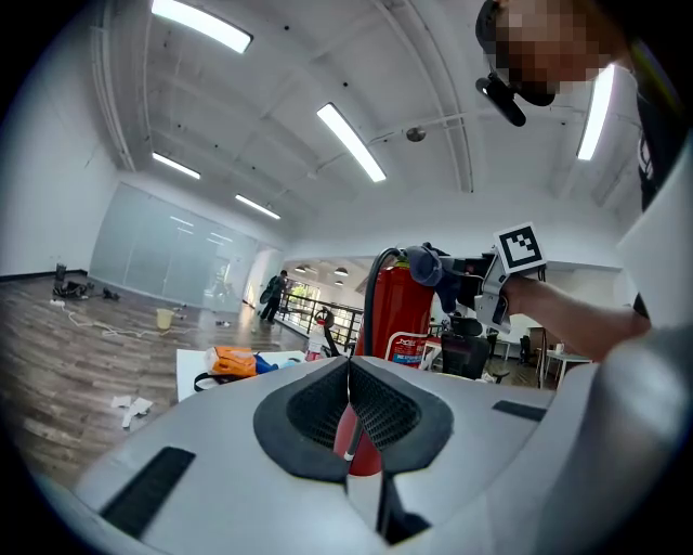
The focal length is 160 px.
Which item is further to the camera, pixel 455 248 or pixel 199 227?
pixel 199 227

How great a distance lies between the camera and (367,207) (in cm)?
370.0

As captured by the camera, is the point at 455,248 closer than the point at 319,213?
Yes

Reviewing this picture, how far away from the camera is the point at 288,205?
4.443 m

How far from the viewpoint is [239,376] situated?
1.327 feet

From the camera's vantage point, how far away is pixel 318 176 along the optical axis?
3.344 metres

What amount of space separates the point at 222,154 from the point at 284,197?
1.959 m

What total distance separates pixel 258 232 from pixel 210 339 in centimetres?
359.2

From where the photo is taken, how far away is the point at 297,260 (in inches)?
199.44

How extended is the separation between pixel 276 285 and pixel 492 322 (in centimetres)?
458.6

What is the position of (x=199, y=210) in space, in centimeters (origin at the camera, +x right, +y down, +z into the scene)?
(-394.7, -176.6, 331.4)

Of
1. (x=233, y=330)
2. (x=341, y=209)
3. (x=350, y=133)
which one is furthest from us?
(x=341, y=209)

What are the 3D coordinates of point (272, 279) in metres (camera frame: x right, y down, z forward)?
(-2.107, 0.064, 4.344)

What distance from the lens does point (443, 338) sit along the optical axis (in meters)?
1.383

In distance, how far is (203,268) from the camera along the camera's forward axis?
11.367 feet

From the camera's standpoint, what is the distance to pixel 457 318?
1.232m

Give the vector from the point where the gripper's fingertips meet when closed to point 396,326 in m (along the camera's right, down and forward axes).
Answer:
(0.070, 0.026, 0.138)

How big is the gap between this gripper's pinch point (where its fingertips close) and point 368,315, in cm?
13.3

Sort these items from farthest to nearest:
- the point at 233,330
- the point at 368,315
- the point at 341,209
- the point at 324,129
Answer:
the point at 341,209 > the point at 233,330 > the point at 324,129 > the point at 368,315

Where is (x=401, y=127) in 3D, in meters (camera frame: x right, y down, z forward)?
(0.768, -2.150, 1.804)

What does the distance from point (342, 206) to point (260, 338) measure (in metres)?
3.758

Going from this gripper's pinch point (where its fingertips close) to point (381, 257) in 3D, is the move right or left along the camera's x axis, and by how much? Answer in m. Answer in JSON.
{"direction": "right", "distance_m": 0.049}

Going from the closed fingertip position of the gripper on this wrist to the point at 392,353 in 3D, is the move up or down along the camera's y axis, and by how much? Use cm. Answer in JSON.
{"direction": "down", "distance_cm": 6.7}

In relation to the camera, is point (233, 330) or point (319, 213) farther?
point (319, 213)

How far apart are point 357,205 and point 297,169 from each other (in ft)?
5.489

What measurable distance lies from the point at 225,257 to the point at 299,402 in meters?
5.220

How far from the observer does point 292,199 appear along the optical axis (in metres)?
4.274
